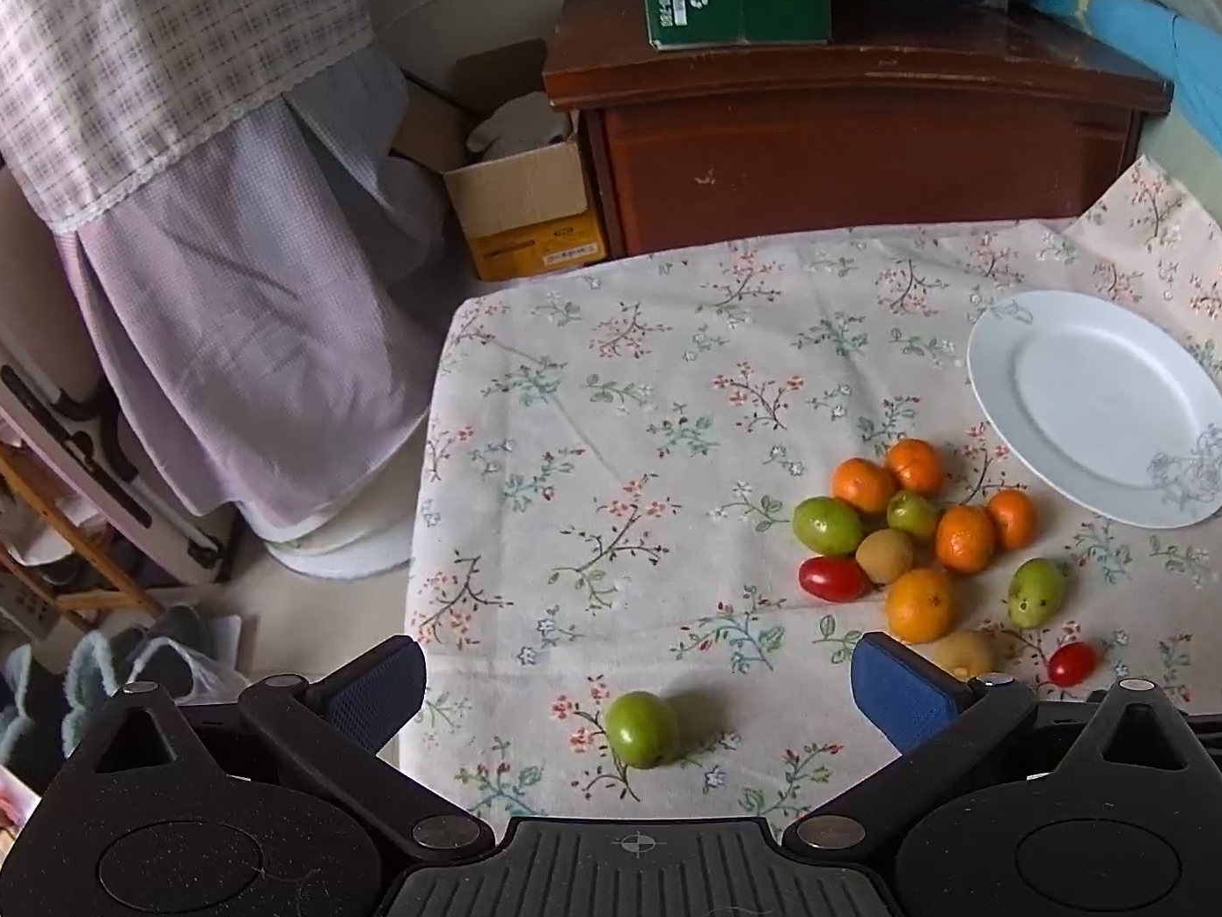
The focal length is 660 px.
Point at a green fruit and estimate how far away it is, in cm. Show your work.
Location: (640, 726)
Opposite edges: (608, 740), (676, 719)
Size in the image = √((676 − 608)² + (740 − 719)²) = 71 px
True size ≈ 2.9 cm
Depth = focal length × true size / size in the image = 660 × 2.9 / 71 = 27.0 cm
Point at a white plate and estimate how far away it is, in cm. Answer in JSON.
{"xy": [1090, 392], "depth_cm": 34.9}
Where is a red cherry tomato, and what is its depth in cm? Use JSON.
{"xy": [831, 579], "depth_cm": 29.2}
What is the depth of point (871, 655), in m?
0.128
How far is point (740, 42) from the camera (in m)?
0.340
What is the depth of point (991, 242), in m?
0.455
